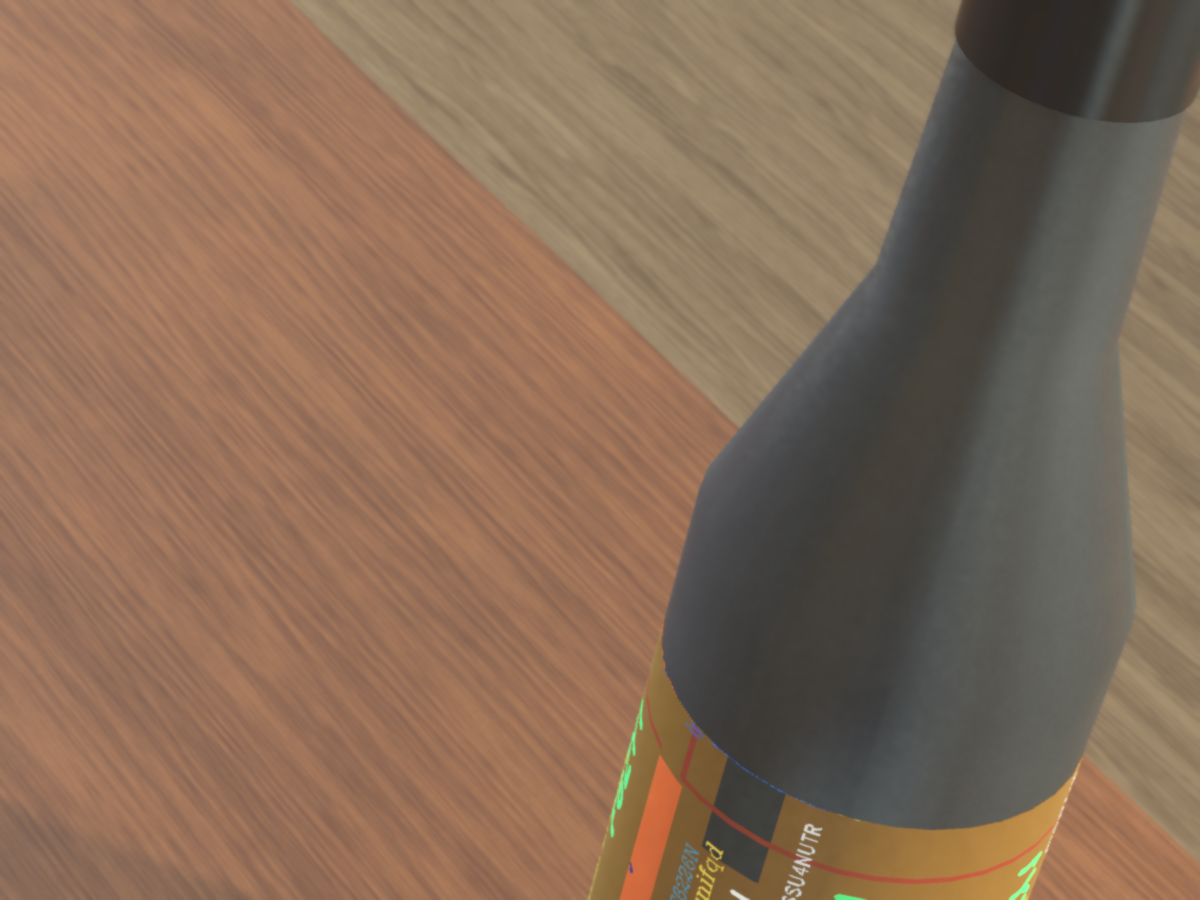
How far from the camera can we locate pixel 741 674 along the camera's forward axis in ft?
1.35

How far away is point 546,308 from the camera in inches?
27.58

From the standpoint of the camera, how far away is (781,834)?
0.42 m

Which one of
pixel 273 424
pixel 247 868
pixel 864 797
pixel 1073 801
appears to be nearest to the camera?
pixel 864 797

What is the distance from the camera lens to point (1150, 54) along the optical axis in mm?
363

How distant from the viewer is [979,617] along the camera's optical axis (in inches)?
15.63

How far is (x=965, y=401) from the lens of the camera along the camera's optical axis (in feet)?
1.28

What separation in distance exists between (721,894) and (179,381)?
0.847 feet

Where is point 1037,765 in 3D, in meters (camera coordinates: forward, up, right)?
(0.415, -0.041, 0.057)

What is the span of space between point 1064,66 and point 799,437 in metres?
0.06

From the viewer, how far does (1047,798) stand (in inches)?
16.67

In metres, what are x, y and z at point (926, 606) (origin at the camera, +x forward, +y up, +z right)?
(0.396, -0.019, 0.041)

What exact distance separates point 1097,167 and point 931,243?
2.3 cm

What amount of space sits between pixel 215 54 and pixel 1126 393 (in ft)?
4.18

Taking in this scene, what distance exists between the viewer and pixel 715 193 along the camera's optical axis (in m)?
2.06

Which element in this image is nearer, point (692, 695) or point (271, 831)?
point (692, 695)

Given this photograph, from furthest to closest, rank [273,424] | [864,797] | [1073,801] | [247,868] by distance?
[273,424] > [1073,801] > [247,868] > [864,797]

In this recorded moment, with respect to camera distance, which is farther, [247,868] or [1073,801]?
[1073,801]

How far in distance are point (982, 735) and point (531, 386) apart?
28.2 cm

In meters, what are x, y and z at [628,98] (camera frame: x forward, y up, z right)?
(2.132, 0.235, 0.019)

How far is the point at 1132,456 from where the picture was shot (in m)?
1.91

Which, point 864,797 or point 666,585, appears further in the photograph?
point 666,585
